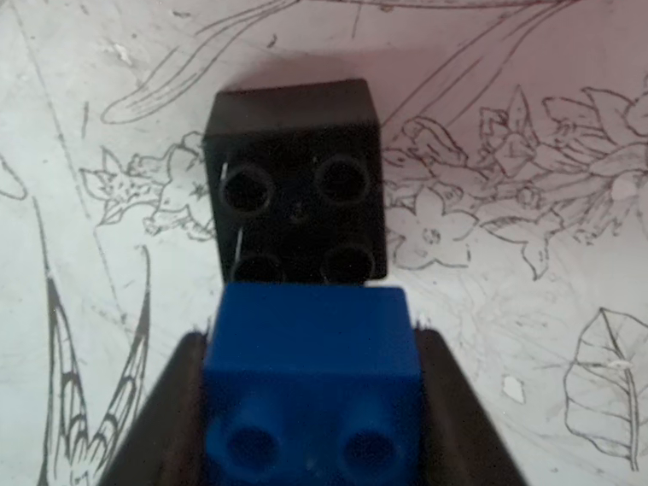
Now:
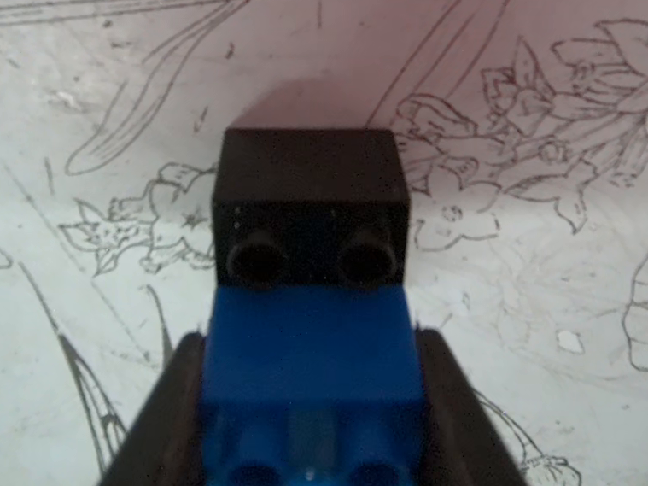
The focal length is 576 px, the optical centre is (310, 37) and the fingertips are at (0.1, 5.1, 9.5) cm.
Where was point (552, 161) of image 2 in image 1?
[527, 206]
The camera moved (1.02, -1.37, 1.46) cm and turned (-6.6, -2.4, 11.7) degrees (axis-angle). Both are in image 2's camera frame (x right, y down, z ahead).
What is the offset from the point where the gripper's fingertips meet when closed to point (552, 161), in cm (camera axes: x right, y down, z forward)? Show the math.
Match in image 1: (527, 206)
Lens distortion: small
Without the rotation = (527, 206) rotated by (6.6, 2.4, -11.7) degrees = (573, 90)
Shift in y = 90 - 161 = -71 px
Pixels from centre = 90 - 37 = 53 px
Depth = (focal length * move down - pixels from centre * move ahead) / shift = (576 * (-1.37) - 53 * 1.46) / (-71) = (-789.12 - 77.38) / (-71) = -866.5 / (-71) = 12.2 cm
Right of the camera = (x - centre x) * depth / focal length = (552 - 310) * 12.2 / 576 = 5.1 cm
Down from the camera = (y - centre y) * depth / focal length = (161 - 37) * 12.2 / 576 = 2.6 cm
Offset = (right, down, depth) - fingertips = (5.1, 2.6, 12.2) - (0.1, 5.1, 9.5) = (5.0, -2.5, 2.7) cm
Between the fingers? no
